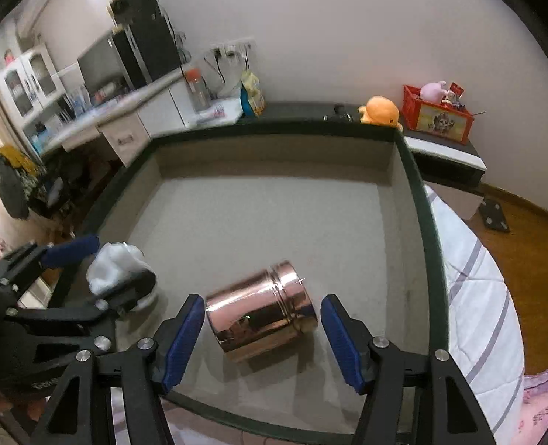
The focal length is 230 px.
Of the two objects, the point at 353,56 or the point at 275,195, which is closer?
the point at 275,195

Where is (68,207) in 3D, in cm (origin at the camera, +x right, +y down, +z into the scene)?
(-155.8, -16.2, 120.9)

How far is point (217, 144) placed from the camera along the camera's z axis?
23.5 cm

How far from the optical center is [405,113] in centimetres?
89.2

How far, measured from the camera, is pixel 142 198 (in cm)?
23.6

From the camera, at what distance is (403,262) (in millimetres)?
145

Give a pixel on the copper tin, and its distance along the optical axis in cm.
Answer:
(262, 315), 10.3 cm

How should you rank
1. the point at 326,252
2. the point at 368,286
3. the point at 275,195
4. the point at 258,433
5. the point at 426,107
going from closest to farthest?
the point at 258,433
the point at 368,286
the point at 326,252
the point at 275,195
the point at 426,107

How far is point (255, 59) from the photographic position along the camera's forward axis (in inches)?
37.30

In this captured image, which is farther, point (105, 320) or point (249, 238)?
point (249, 238)

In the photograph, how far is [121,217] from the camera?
205 millimetres

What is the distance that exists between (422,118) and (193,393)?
112.6cm

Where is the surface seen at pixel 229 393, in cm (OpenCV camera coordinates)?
(-2.7, 10.9, 11.4)

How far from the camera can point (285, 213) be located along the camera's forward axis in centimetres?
20.0

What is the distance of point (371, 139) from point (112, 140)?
1.16 meters

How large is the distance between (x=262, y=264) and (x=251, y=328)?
7.2cm

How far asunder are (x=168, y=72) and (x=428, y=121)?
4.089ft

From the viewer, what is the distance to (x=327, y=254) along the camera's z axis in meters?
0.17
